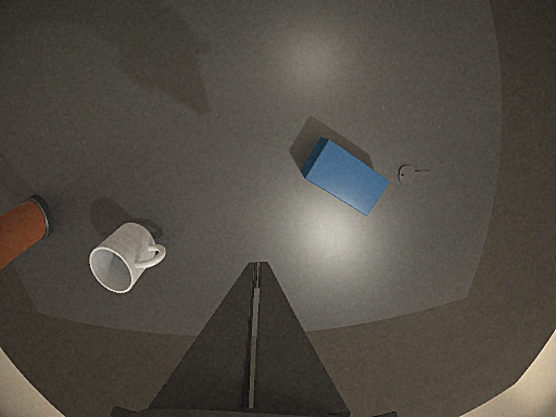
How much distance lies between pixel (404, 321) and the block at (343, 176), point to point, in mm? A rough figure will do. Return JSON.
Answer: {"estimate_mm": 1513}
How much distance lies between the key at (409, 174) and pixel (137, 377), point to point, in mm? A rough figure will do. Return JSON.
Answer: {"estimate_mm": 2324}
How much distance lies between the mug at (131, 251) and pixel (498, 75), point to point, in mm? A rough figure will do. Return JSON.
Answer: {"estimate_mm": 668}
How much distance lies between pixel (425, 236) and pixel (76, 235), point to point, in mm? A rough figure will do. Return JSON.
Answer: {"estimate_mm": 622}
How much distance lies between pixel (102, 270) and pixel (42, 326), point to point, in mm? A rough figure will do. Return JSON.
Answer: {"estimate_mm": 2343}
